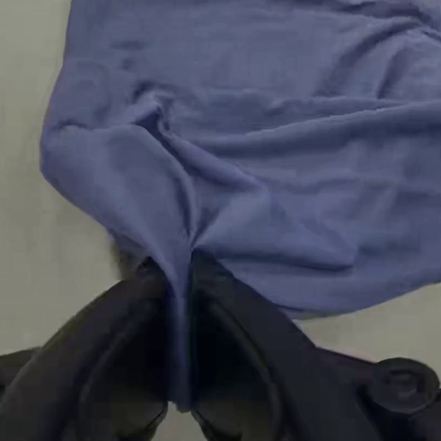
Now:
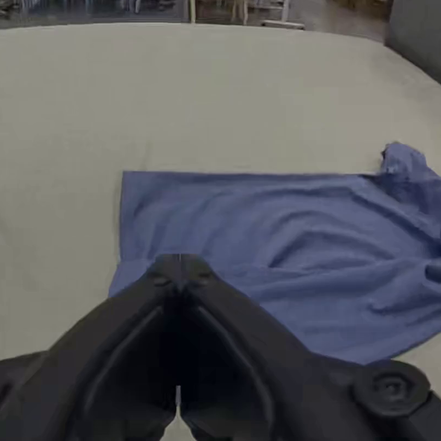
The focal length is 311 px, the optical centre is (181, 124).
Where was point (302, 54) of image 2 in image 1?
out of view
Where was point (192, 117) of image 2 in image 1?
out of view
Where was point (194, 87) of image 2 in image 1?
out of view
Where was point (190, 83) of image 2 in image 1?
out of view
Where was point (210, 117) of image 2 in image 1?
out of view
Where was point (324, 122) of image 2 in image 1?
out of view
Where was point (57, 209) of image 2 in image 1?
out of view
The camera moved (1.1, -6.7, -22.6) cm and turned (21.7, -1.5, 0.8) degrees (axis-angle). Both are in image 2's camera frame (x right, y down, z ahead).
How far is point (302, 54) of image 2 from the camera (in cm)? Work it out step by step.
In image 1: out of view, so can't triangulate
Depth ~ 102.9 cm
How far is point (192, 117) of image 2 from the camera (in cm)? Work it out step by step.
In image 1: out of view, so can't triangulate
Depth ~ 66.4 cm
